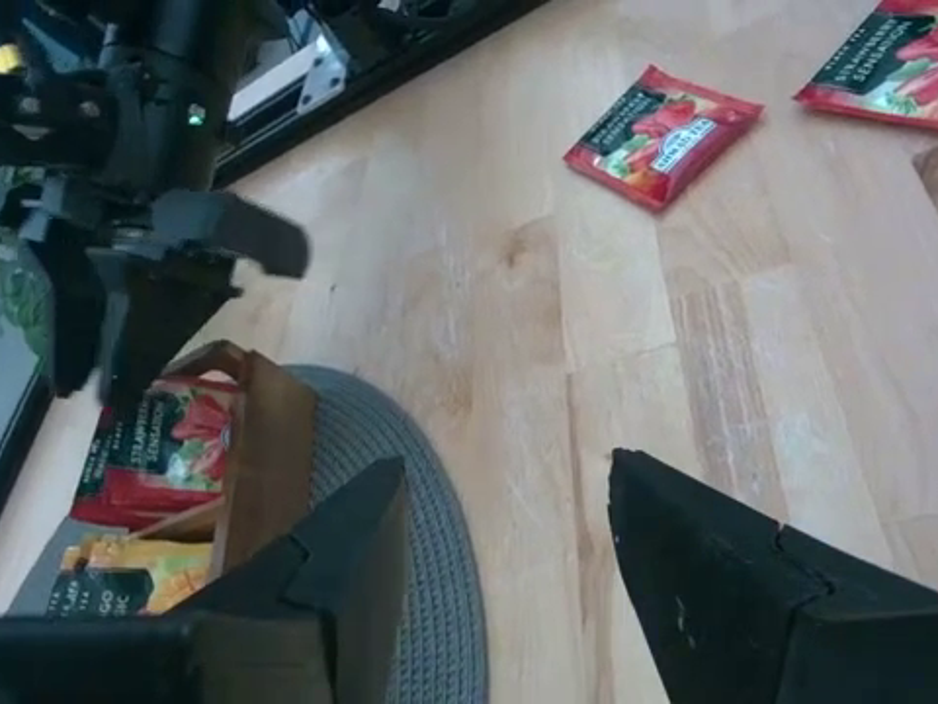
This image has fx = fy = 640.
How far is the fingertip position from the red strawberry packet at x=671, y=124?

25.1 cm

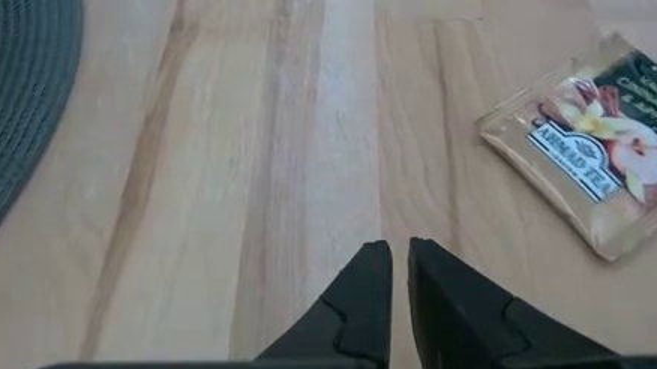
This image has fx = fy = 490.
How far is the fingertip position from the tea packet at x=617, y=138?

10.3 cm

